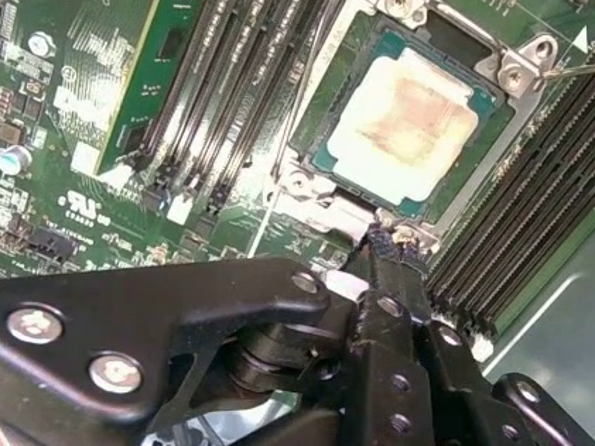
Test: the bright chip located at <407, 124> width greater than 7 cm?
no
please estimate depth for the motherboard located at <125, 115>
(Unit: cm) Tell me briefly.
In camera coordinates, the motherboard located at <125, 115> has a depth of 17.2 cm.
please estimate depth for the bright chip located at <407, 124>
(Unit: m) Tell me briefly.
The estimated depth of the bright chip located at <407, 124> from the camera is 0.195 m.
